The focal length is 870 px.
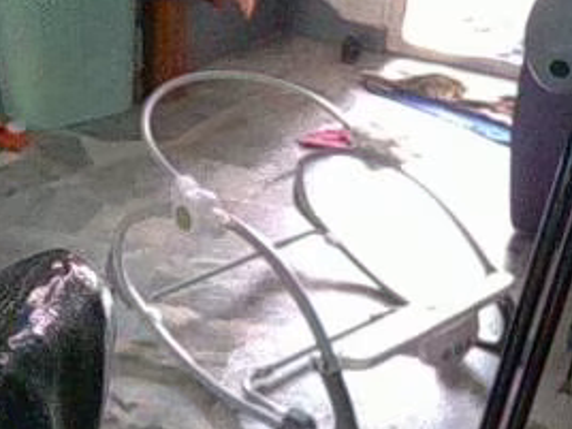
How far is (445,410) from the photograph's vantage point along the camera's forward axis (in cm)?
130.1

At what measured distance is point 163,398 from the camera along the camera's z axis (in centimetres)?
128.8

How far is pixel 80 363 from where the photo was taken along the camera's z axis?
87 mm

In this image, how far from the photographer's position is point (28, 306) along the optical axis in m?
0.085

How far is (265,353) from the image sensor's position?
140.2 cm

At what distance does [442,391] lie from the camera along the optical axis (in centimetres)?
134.1

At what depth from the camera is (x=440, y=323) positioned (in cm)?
117.9
